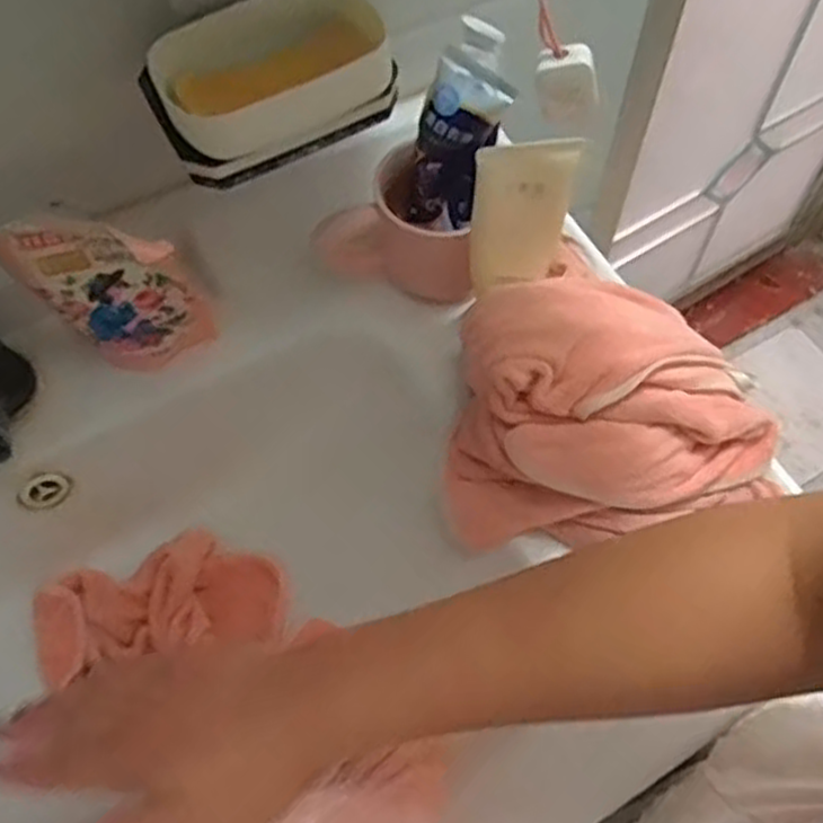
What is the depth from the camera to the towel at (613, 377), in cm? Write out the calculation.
Edge pixels: (449, 439), (779, 437)
Real size across the view: about 20.1 cm
Apparent size = sqrt((779 - 449)^2 + (439 - 437)^2) = 330 px
Focal length: about 860 px
Distance = focal length * real size / apparent size = 860 * 20.1 / 330 = 52.4 cm
